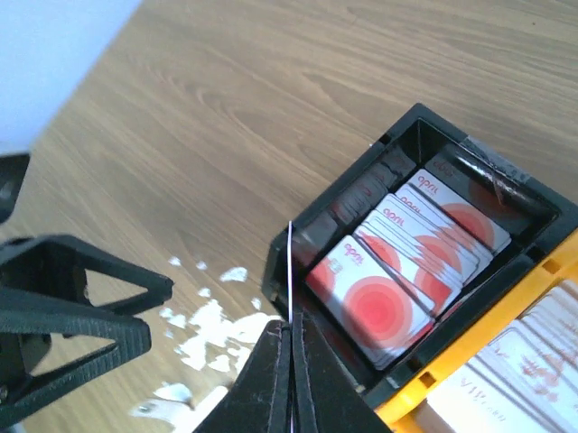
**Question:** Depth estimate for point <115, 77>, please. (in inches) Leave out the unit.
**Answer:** 19.7

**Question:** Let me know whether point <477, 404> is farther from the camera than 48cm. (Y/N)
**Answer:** N

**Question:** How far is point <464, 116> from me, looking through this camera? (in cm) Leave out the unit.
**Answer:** 30.6

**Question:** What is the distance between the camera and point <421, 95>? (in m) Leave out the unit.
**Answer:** 0.326

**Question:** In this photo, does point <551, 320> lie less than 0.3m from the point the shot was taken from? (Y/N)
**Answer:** Y

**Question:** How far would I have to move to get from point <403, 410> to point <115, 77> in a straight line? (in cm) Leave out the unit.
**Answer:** 53.6

